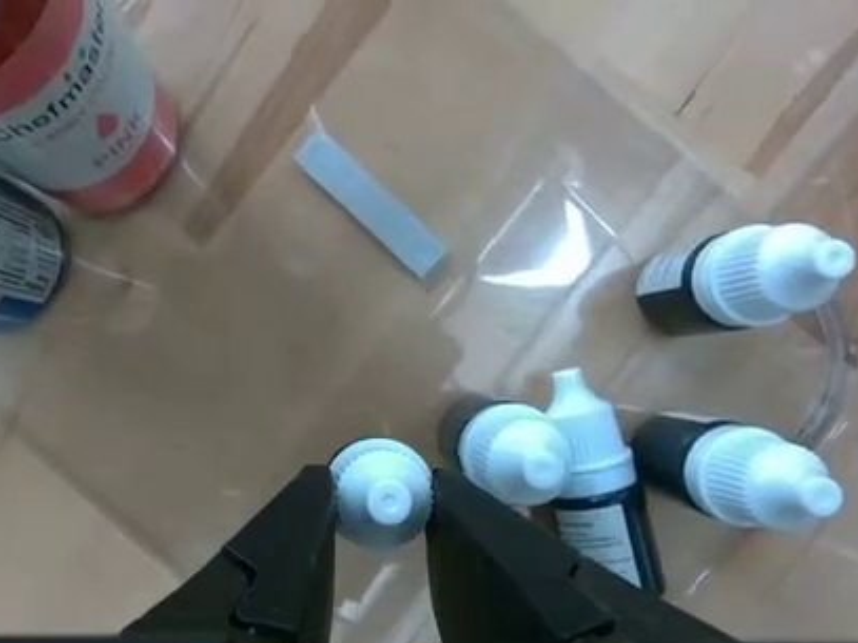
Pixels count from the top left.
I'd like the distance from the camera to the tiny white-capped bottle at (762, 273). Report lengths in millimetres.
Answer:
111
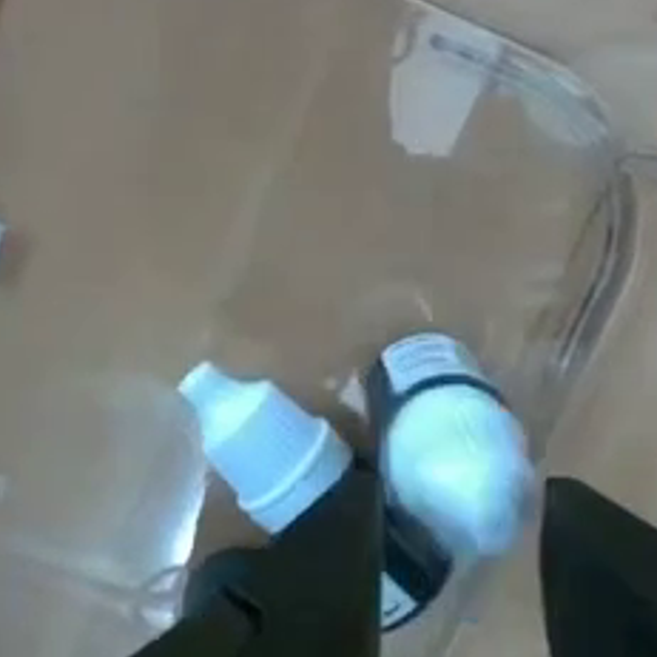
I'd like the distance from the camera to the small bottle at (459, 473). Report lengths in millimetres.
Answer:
117
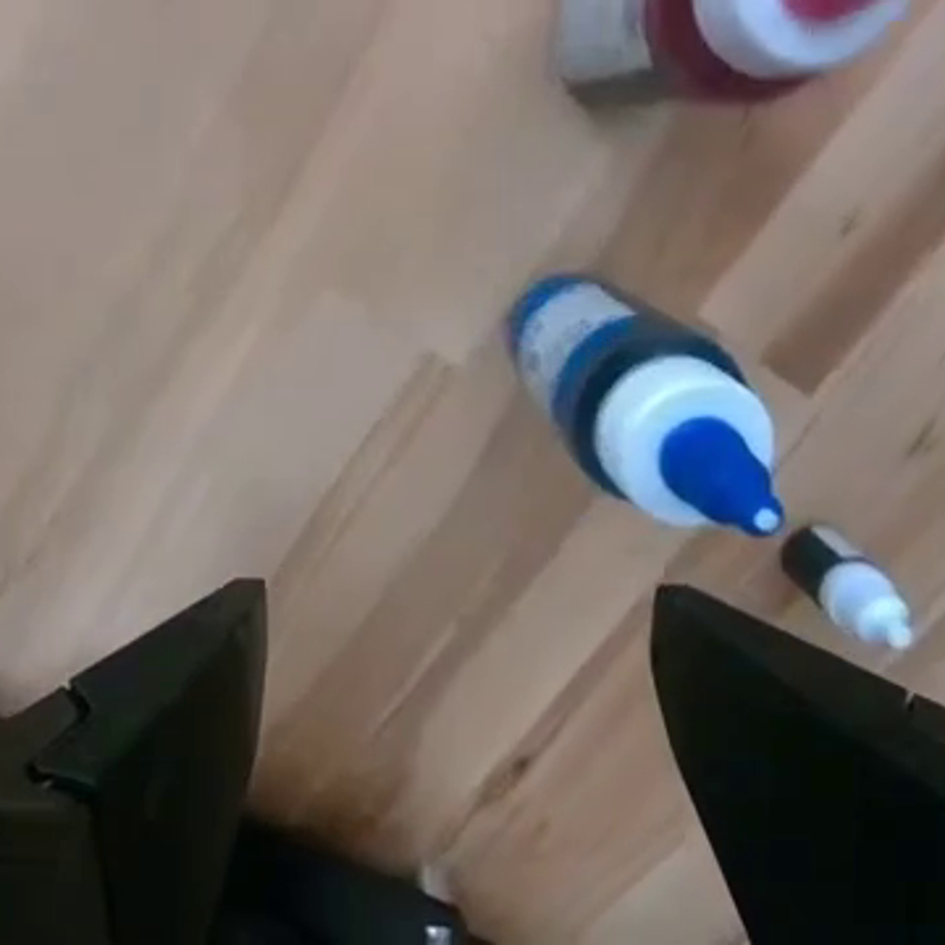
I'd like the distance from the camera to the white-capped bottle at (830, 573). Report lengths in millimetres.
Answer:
235
